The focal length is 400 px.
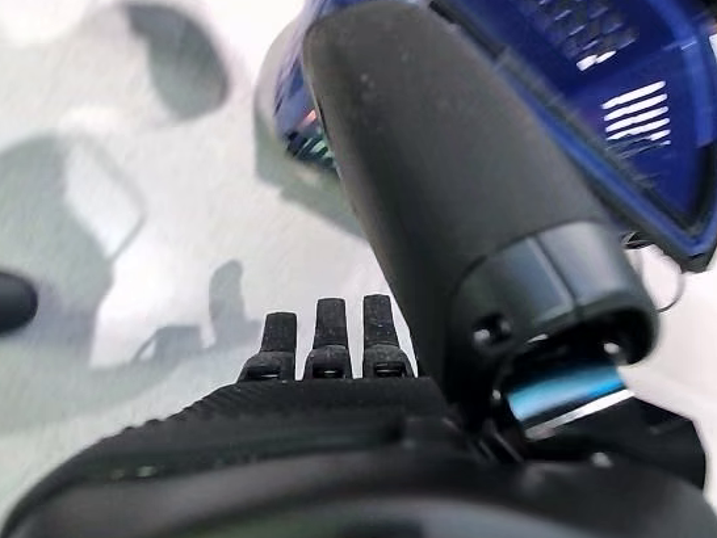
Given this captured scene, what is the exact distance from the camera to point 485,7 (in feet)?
1.567

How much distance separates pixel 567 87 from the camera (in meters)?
0.542

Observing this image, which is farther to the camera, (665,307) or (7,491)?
(665,307)

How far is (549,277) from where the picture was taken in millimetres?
55

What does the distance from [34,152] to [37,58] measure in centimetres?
10.3

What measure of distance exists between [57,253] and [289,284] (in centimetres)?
24.7

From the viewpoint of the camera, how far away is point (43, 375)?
0.406 metres

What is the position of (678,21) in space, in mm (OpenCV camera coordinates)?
(358, -278, 430)

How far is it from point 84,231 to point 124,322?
0.104 m

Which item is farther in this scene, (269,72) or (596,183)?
(269,72)

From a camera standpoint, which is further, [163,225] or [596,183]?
[163,225]

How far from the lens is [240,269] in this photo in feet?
1.655

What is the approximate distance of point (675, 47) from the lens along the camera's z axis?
444 millimetres

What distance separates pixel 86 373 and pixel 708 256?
0.610 meters

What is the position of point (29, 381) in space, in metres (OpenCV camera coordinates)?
(-0.320, 0.110, 0.400)

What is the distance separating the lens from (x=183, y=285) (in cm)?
47.2

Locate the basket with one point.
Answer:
(588,79)

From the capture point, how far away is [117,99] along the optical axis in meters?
0.458
